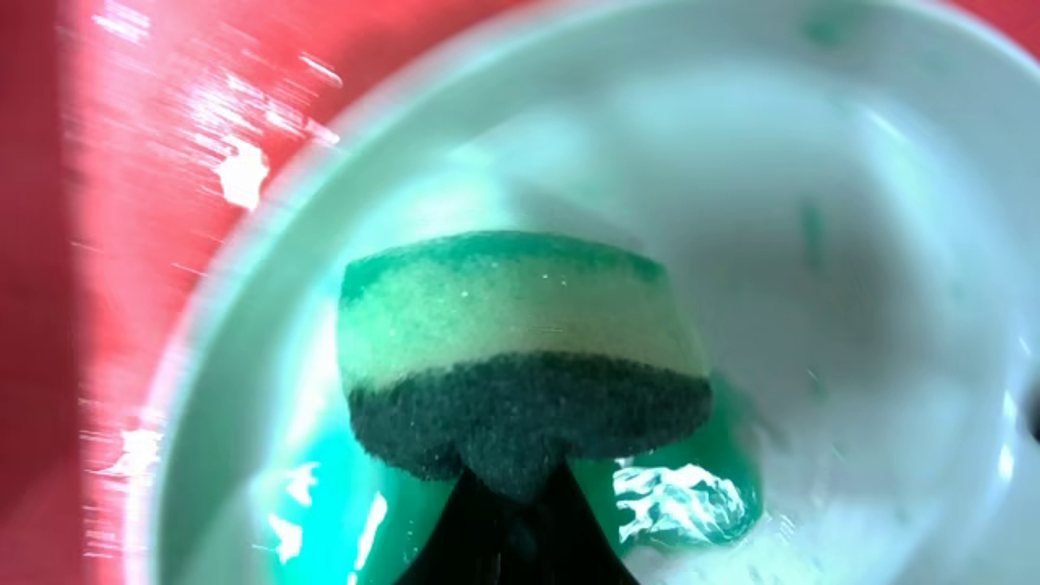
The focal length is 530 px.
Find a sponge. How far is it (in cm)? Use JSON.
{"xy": [522, 359], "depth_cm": 8.3}
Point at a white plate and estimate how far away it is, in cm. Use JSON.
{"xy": [777, 140], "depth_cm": 9.4}
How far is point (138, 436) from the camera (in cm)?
9.1
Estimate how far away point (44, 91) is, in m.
0.075
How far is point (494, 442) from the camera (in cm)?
8.4
